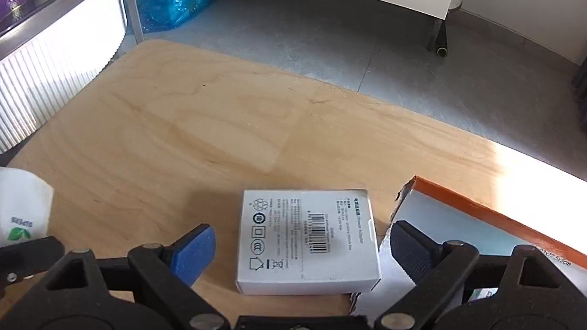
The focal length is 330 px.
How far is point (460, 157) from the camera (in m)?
0.25
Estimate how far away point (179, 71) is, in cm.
29.7
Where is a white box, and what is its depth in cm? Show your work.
Location: (304, 242)
Edge pixels: (238, 242), (376, 242)
Size in pixels = 376 − 238 = 138 px
Actual size ≈ 7.2 cm
Depth = focal length × actual size ÷ size in pixels = 330 × 7.2 ÷ 138 = 17.2 cm
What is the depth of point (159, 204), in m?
0.20
